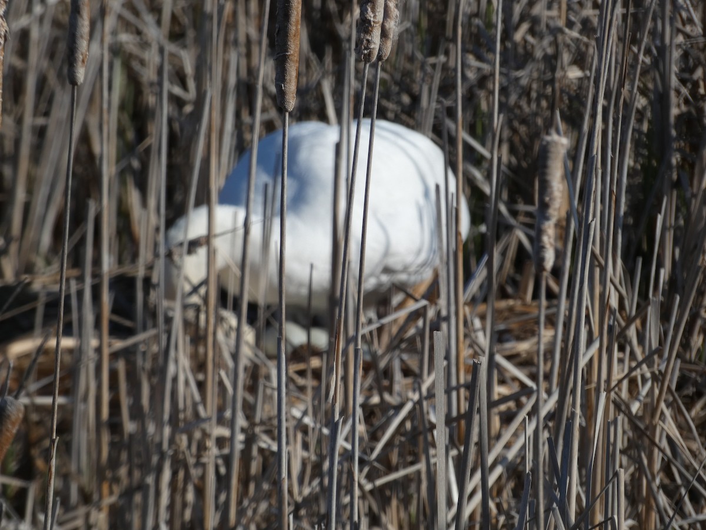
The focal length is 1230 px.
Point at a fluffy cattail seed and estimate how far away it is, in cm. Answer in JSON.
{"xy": [548, 199], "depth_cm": 143.3}
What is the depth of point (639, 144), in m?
2.095
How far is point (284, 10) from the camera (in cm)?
128.6
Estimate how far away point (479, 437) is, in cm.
143.8
